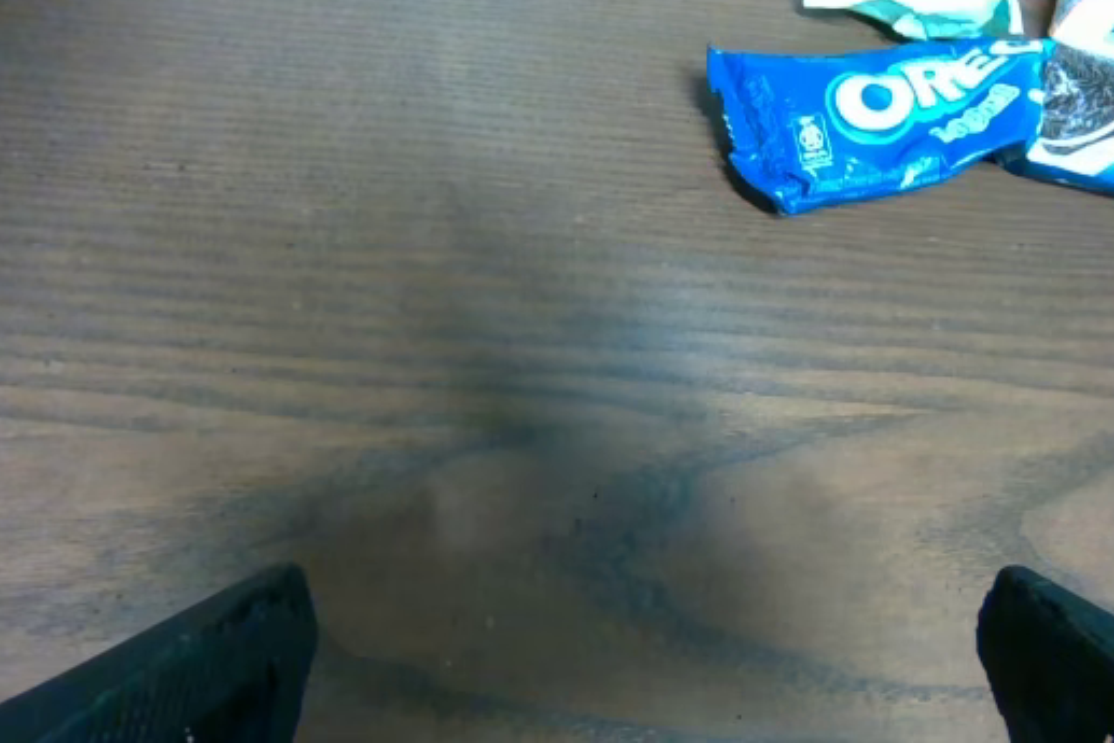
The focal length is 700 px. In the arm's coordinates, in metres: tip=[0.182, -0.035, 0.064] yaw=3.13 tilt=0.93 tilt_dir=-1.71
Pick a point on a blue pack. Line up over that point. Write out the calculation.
Blue pack: pixel (865, 125)
Where the gripper would land: (580, 646)
Error right in the image ≈ 0.077 m
Error up in the image ≈ 0.149 m
Image right, in the arm's axes = (cos(yaw), sin(yaw)) = (cos(3.13), sin(3.13)) = (-1.000, 0.012)
Image up, in the arm's axes = (-sin(yaw), cos(yaw)) = (-0.012, -1.000)
Move = error right × image right + error up × image up = 0.077 × (-1.000, 0.012) + 0.149 × (-0.012, -1.000) = (-0.079, -0.148) m
Goal = tip + move = (0.182, -0.035) + (-0.079, -0.148) = (0.103, -0.183) m
Distance to move = √((-0.079)² + (-0.148)²) = 0.168 m
Lined up before the move (within 0.02 m)? 0.168 ≥ 0.02, so no
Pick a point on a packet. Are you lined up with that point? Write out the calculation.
Packet: pixel (936, 3)
Where the gripper would land: (580, 646)
Error right in the image ≈ 0.115 m
Error up in the image ≈ 0.217 m
Image right, in the arm's axes = (cos(yaw), sin(yaw)) = (cos(3.13), sin(3.13)) = (-1.000, 0.012)
Image up, in the arm's axes = (-sin(yaw), cos(yaw)) = (-0.012, -1.000)
Move = error right × image right + error up × image up = 0.115 × (-1.000, 0.012) + 0.217 × (-0.012, -1.000) = (-0.118, -0.216) m
Goal = tip + move = (0.182, -0.035) + (-0.118, -0.216) = (0.064, -0.251) m
Distance to move = √((-0.118)² + (-0.216)²) = 0.246 m
Lined up (within 0.02 m)? 0.246 ≥ 0.02, so no
